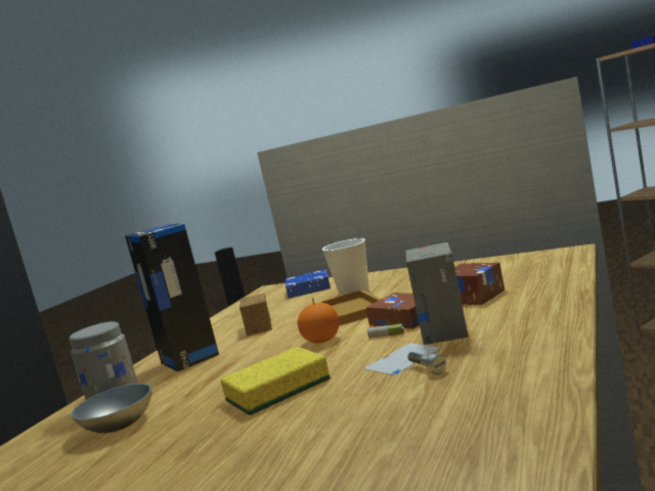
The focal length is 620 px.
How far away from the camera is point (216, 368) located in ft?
2.948

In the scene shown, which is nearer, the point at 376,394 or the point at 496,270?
the point at 376,394

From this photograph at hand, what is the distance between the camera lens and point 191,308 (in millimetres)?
936

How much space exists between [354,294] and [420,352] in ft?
1.091

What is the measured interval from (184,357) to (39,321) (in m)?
1.318

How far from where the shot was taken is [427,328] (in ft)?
2.612

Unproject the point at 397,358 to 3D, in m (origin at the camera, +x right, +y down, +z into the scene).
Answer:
(0.088, 0.142, 0.773)

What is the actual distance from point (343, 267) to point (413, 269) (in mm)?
336

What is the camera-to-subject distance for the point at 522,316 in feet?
2.700

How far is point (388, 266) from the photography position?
143.0 cm

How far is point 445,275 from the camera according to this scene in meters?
0.780

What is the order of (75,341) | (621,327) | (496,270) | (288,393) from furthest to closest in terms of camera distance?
(621,327)
(496,270)
(75,341)
(288,393)

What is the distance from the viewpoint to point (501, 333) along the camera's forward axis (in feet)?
2.551

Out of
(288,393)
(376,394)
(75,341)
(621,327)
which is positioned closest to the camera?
(376,394)

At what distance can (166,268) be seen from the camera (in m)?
0.913

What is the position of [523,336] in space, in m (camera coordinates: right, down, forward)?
(0.240, 0.111, 0.755)

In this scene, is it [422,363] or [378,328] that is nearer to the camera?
[422,363]

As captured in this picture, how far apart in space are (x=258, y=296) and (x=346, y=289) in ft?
0.534

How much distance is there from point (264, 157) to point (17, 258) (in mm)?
1012

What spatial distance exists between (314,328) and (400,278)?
13.63 inches

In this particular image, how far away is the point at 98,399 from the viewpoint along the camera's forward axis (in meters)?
0.799

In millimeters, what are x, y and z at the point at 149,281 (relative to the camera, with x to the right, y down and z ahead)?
(-262, 54, 909)
